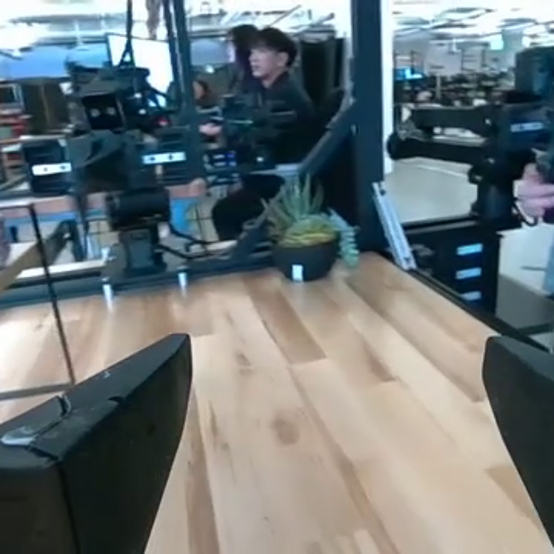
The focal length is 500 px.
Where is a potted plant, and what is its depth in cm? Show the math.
Position in the image: (314, 239)
Endpoints: (301, 180), (320, 277)
Size in the image = √((320 - 301)² + (277 - 180)²) = 99 px
Actual size ≈ 14.4 cm
Depth = focal length · actual size / size in the image = 500 · 14.4 / 99 = 72.7 cm
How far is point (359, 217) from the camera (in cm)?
79.5
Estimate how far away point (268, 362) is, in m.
0.506
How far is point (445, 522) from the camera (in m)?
0.303
